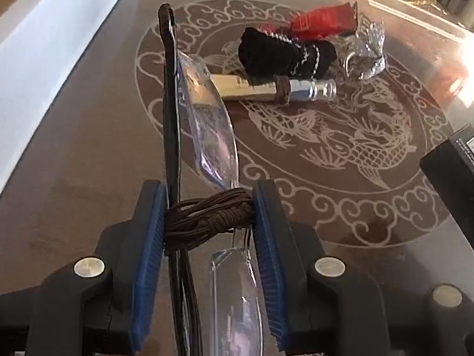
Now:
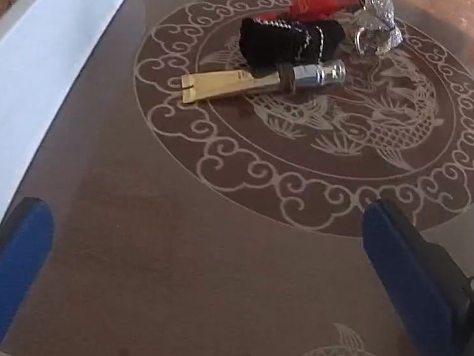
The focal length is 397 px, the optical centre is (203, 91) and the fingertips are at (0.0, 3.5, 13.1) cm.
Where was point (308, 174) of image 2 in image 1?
[297, 182]
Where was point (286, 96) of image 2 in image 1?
[279, 106]
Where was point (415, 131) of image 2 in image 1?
[391, 154]
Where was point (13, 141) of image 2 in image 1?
[21, 117]
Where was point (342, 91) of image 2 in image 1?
[328, 108]
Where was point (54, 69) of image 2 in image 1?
[62, 49]
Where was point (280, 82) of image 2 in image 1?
[276, 93]
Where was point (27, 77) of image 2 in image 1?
[42, 53]
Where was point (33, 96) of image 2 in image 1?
[43, 73]
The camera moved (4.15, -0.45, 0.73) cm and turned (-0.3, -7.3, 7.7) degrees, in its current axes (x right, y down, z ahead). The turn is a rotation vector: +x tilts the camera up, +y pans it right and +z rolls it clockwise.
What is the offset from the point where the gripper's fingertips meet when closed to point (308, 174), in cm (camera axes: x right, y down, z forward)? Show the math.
Same point in image 1: (297, 182)
Lens distortion: small
With the camera's turn undone = (297, 182) rotated by (0.3, 7.3, -7.7) degrees = (364, 166)
Parallax in x = 364 − 308 = 56 px
Pixels from centre = 364 − 203 = 161 px
Depth = (focal length × move right − pixels from centre × move ahead) / parallax = (397 × 4.15 − 161 × 0.73) / 56 = (1647.55 − 117.53) / 56 = 1530.02 / 56 = 27.3 cm
Right of the camera ≈ 7.5 cm
Down from the camera ≈ 6.0 cm
Offset = (right, down, depth) − fingertips = (7.5, 6.0, 27.3) − (0.0, 3.5, 13.1) = (7.5, 2.5, 14.2) cm
Would closing now pinch that exact spot? no
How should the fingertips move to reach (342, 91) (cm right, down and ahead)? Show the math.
Same point in image 1: (328, 108)
Lens distortion: small
With the camera's turn undone = (328, 108) rotated by (0.3, 7.3, -7.7) degrees = (387, 85)
Parallax in x = 387 − 342 = 45 px
Pixels from centre = 387 − 203 = 184 px
Depth = (focal length × move right − pixels from centre × move ahead) / parallax = (397 × 4.15 − 184 × 0.73) / 45 = (1647.55 − 134.32) / 45 = 1513.23 / 45 = 33.6 cm
Right of the camera ≈ 12.3 cm
Down from the camera ≈ 0.0 cm
Offset = (right, down, depth) − fingertips = (12.3, 0.0, 33.6) − (0.0, 3.5, 13.1) = (12.3, -3.5, 20.5) cm
Would closing now pinch that exact spot? no
